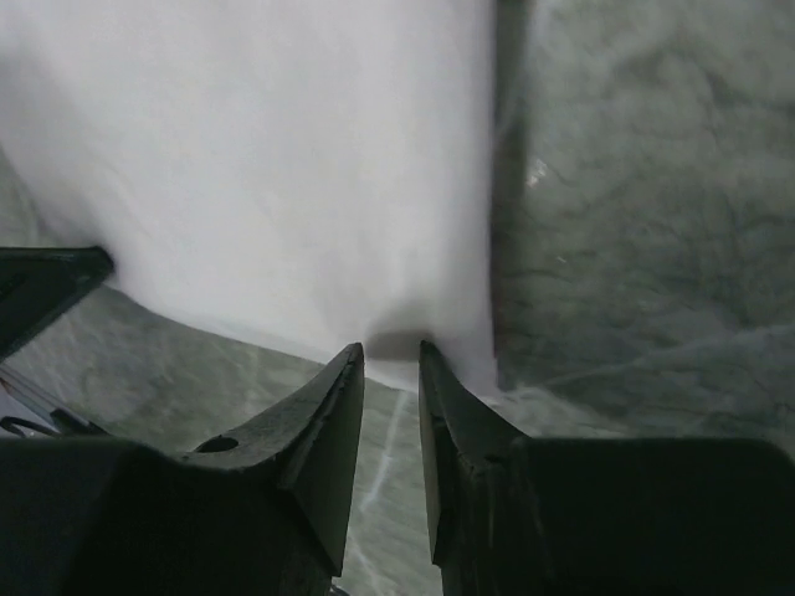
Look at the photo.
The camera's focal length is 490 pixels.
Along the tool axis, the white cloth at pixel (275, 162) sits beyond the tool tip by 0.042 meters.
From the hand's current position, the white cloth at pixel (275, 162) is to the left.
